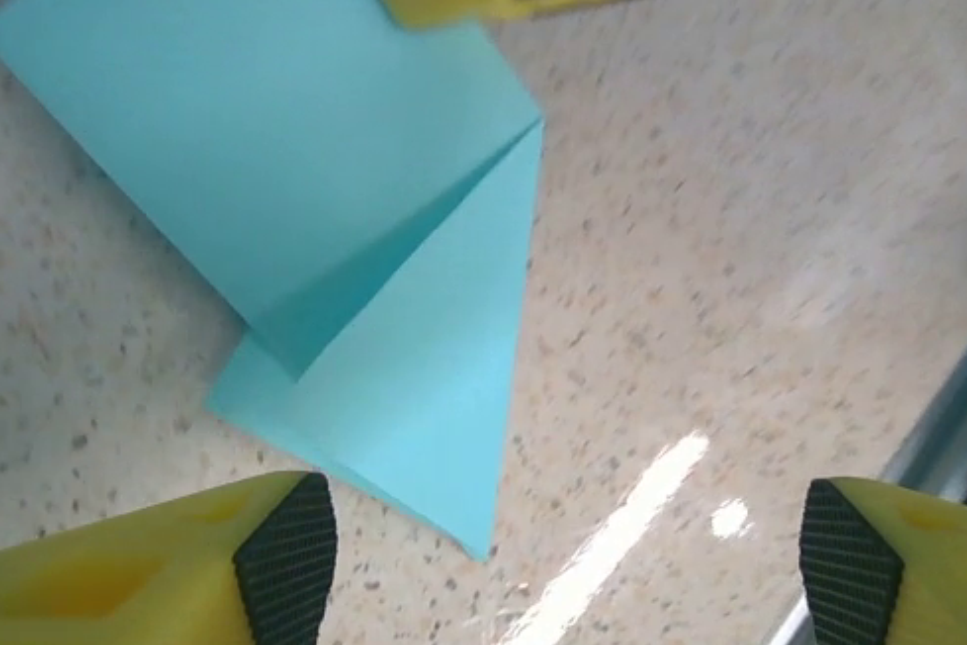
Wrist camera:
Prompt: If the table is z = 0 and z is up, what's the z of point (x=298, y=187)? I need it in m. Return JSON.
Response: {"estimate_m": 0.044}

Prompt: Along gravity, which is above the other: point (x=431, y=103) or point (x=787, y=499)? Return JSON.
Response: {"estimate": "point (x=431, y=103)"}

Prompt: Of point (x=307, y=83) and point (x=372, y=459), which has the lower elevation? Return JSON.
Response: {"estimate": "point (x=372, y=459)"}

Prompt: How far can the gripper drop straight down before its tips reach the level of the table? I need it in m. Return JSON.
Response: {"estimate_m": 0.147}

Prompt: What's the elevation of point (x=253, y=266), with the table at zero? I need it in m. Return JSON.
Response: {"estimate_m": 0.040}

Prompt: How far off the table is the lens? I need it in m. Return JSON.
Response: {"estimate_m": 0.238}

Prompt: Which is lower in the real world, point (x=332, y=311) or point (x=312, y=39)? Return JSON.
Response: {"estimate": "point (x=332, y=311)"}

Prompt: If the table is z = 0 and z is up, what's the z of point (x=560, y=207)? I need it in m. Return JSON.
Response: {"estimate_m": 0.000}

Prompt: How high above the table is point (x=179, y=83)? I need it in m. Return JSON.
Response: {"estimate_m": 0.050}

